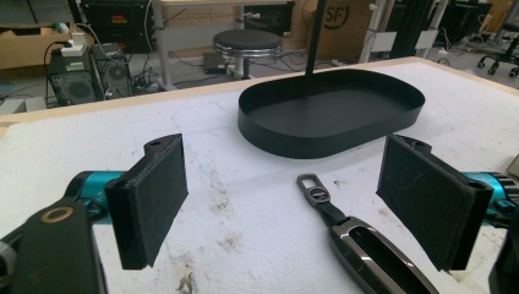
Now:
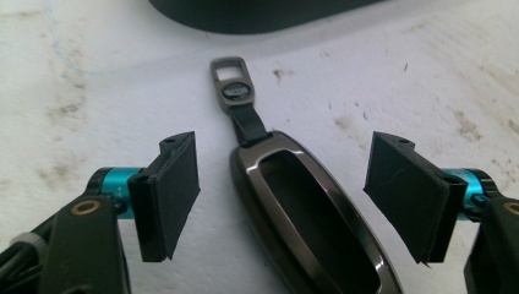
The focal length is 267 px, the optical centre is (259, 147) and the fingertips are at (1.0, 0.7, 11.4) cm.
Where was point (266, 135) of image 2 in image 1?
[346, 218]
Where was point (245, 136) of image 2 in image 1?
[335, 219]
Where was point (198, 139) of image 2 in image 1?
[301, 222]
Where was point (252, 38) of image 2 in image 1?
[315, 161]
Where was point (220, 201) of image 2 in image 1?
[325, 258]
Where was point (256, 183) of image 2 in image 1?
[349, 243]
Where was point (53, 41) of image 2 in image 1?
[198, 165]
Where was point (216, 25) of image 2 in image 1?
[293, 154]
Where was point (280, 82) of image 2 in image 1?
[340, 188]
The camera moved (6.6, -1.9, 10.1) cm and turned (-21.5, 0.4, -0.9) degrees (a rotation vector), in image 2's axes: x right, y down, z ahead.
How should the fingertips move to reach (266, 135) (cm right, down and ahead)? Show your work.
Same point in image 1: (346, 218)
Lens distortion: small
Without the rotation = (346, 218) rotated by (21.5, -0.4, 0.9) degrees = (341, 117)
Parallax in x = 341 - 266 = 75 px
Pixels from centre = 341 - 259 = 82 px
Depth = (focal length * move right - pixels from centre * move ahead) / parallax = (267 * 6.6 - 82 * 10.1) / 75 = (1762.2 - 828.2) / 75 = 934 / 75 = 12.5 cm
Right of the camera = (x - centre x) * depth / focal length = (266 - 259) * 12.5 / 267 = 0.3 cm
Down from the camera = (y - centre y) * depth / focal length = (135 - 147) * 12.5 / 267 = -0.6 cm
Offset = (right, down, depth) - fingertips = (0.3, -0.6, 12.5) - (1.0, 0.7, 11.4) = (-0.7, -1.3, 1.1) cm
Between the fingers? maybe
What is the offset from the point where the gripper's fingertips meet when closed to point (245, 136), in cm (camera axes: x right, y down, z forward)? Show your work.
Same point in image 1: (335, 219)
Lens distortion: small
Without the rotation = (335, 219) rotated by (21.5, -0.4, 0.9) degrees = (330, 118)
Parallax in x = 330 - 245 = 85 px
Pixels from centre = 330 - 259 = 71 px
Depth = (focal length * move right - pixels from centre * move ahead) / parallax = (267 * 6.6 - 71 * 10.1) / 85 = (1762.2 - 717.1) / 85 = 1045.1 / 85 = 12.3 cm
Right of the camera = (x - centre x) * depth / focal length = (245 - 259) * 12.3 / 267 = -0.6 cm
Down from the camera = (y - centre y) * depth / focal length = (136 - 147) * 12.3 / 267 = -0.5 cm
Offset = (right, down, depth) - fingertips = (-0.6, -0.5, 12.3) - (1.0, 0.7, 11.4) = (-1.6, -1.2, 0.9) cm
Between the fingers? maybe
